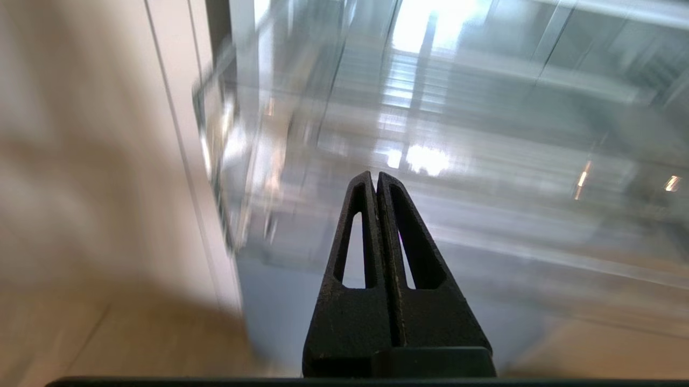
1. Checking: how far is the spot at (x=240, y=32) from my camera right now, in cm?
About 39.0 cm
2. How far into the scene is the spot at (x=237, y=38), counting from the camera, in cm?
About 39.5 cm
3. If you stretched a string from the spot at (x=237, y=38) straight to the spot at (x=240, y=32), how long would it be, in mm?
About 9 mm
